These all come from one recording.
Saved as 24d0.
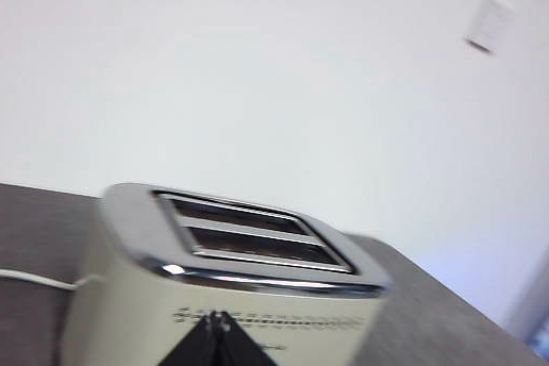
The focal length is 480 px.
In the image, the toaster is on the left.
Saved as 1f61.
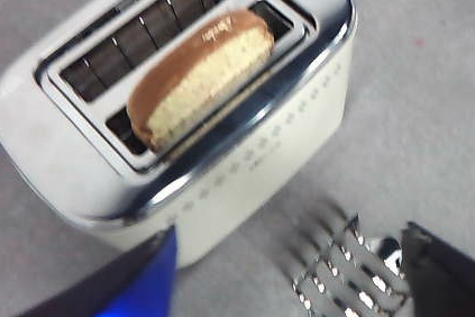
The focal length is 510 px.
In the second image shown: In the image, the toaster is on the left.
